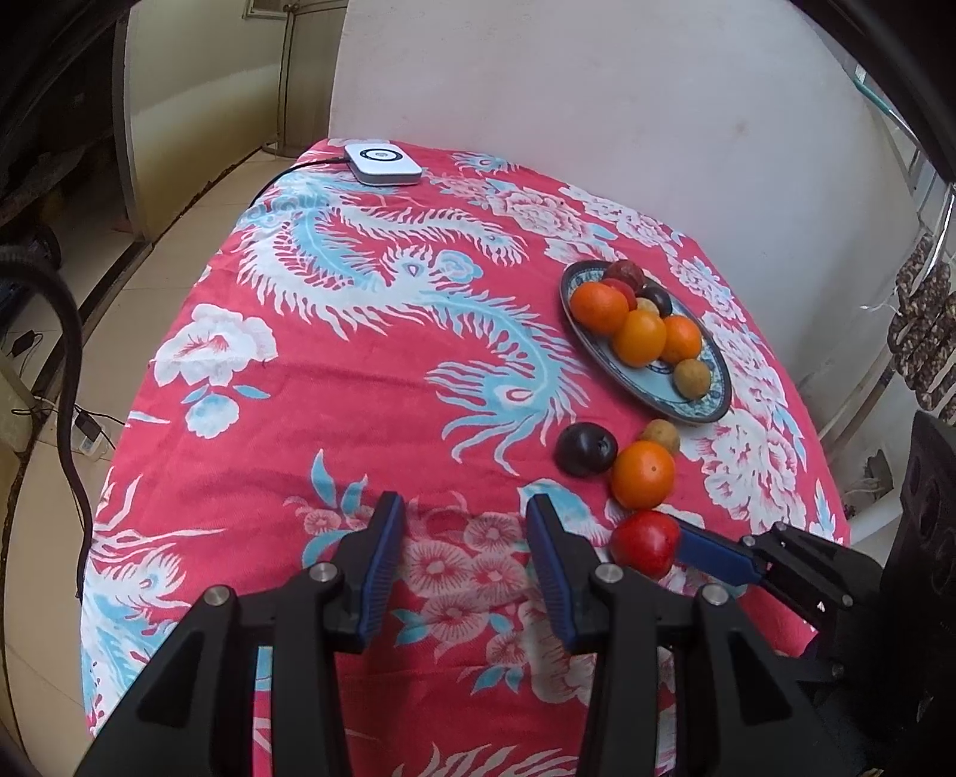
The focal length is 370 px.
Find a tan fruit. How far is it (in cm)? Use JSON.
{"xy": [662, 433], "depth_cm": 16.1}
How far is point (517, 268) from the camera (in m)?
0.244
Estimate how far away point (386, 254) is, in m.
0.217
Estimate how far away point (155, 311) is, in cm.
81.1
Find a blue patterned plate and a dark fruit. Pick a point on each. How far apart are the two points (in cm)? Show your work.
Blue patterned plate: at (652, 384), depth ≈ 20.4 cm
Dark fruit: at (585, 449), depth ≈ 14.3 cm
Difference across the image ≈ 7.4 cm
Depth difference = 20.4 − 14.3 = 6.1 cm
Straight-line distance = √(difference across the image² + depth difference²) = √(7.4² + 6.1²) = 9.6 cm
